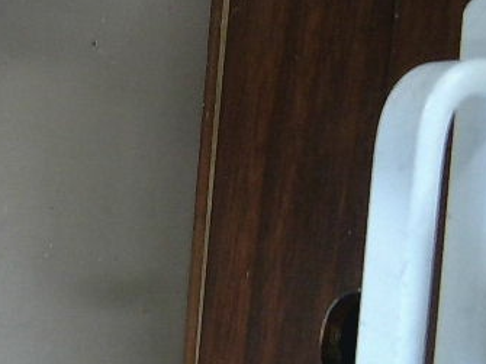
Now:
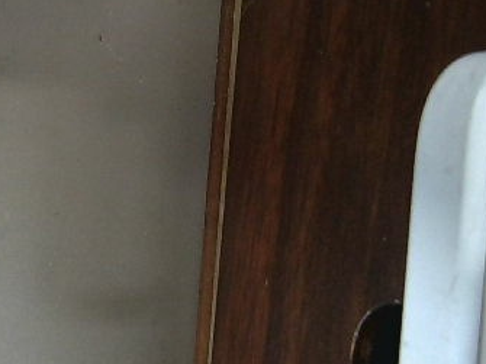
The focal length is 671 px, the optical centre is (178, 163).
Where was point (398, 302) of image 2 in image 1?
[359, 289]
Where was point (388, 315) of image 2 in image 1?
[352, 302]
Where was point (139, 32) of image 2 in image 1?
[132, 37]
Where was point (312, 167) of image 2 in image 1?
[289, 165]
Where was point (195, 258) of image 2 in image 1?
[184, 251]
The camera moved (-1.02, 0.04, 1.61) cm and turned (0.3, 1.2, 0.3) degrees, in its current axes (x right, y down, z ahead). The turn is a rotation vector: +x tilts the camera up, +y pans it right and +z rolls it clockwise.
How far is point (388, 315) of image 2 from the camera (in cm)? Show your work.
In image 1: (352, 302)
Lens distortion: small
Corrected for the turn = (352, 302) rotated by (-0.3, -1.2, -0.3) degrees = (338, 304)
Shift in x = 338 - 388 = -50 px
Pixels from centre = 338 - 178 = 160 px
Depth = (focal length · move right - pixels from centre · move ahead) / shift = (671 · (-1.02) - 160 · 1.61) / (-50) = (-684.42 - 257.6) / (-50) = -942.02 / (-50) = 18.8 cm
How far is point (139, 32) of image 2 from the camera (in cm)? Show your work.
In image 1: (132, 37)
Lens distortion: small
Corrected for the turn = (132, 37) rotated by (-0.3, -1.2, -0.3) degrees = (117, 41)
Shift in x = 117 - 139 = -22 px
Pixels from centre = 117 - 178 = -61 px
Depth = (focal length · move right - pixels from centre · move ahead) / shift = (671 · (-1.02) - (-61) · 1.61) / (-22) = (-684.42 - (-98.21)) / (-22) = -586.21 / (-22) = 26.6 cm
